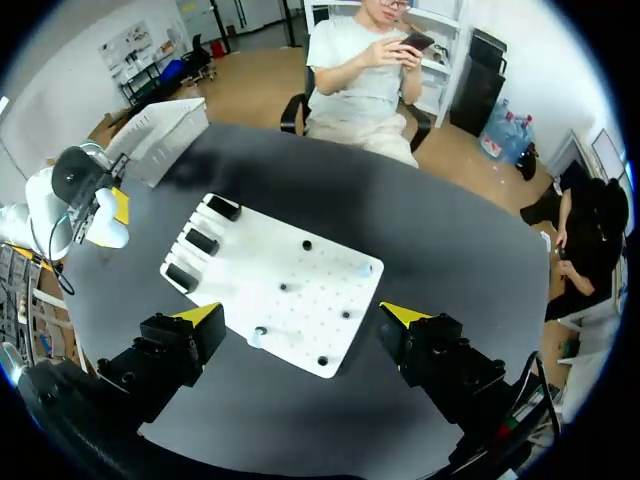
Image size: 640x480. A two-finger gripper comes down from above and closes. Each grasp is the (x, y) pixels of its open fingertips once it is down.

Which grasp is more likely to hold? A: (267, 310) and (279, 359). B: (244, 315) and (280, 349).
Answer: B

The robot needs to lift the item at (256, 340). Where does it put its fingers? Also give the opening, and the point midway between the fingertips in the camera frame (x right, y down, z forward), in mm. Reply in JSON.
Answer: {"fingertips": [[242, 331], [271, 342]], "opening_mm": 39, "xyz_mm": [-62, 124, 226]}

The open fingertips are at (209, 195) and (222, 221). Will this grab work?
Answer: No

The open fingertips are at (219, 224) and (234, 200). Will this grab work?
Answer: Yes

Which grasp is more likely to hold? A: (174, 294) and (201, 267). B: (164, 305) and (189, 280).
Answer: A

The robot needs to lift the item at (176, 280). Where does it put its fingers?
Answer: [[178, 291], [192, 266]]

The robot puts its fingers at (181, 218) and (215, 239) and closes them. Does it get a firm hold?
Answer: No

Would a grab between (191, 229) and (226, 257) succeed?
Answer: Yes

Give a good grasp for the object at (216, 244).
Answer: [[198, 257], [212, 232]]

